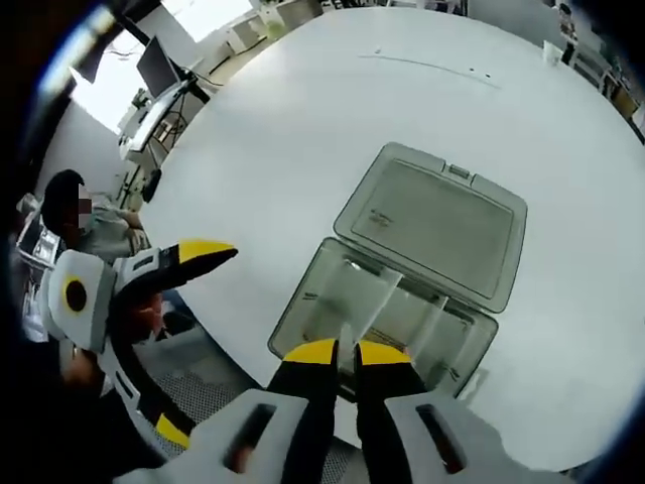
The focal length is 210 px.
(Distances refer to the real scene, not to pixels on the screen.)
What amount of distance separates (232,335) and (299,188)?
209 millimetres

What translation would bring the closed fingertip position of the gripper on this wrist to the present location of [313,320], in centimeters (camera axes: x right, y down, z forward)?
(-3.8, 2.2, 8.1)

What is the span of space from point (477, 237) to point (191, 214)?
423 millimetres

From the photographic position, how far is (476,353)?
0.417 ft

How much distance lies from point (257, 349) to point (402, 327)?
168 mm

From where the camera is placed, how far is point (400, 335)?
0.183 meters

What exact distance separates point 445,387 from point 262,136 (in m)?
0.420

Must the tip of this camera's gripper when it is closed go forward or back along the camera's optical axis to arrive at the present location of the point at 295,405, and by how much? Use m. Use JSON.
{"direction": "back", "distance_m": 0.074}

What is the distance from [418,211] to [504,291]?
108 mm

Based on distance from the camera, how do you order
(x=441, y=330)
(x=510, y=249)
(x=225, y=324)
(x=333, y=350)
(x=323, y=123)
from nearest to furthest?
(x=333, y=350) → (x=510, y=249) → (x=441, y=330) → (x=225, y=324) → (x=323, y=123)

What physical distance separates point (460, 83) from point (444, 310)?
0.360 meters

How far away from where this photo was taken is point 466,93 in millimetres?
231

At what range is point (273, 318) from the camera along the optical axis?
22.2 centimetres

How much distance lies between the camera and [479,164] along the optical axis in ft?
0.661

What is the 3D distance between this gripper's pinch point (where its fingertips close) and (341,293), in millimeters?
81

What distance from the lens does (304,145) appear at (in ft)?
0.903

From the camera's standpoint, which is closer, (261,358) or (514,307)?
(514,307)

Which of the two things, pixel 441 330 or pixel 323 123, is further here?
pixel 323 123

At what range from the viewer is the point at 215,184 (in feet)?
1.028

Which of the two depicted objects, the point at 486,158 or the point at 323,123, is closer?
the point at 486,158

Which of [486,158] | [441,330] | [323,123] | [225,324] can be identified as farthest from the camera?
[323,123]

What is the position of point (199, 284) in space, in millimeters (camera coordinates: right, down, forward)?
(-214, 61, 267)

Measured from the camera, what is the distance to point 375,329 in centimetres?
19.1

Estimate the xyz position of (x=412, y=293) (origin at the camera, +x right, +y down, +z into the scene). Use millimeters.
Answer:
(69, 47, 190)

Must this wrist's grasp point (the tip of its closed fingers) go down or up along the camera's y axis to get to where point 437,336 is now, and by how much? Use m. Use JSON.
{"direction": "down", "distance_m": 0.031}

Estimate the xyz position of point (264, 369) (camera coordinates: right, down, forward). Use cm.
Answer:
(-8.9, 14.8, 20.9)

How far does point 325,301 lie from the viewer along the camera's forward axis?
210 millimetres
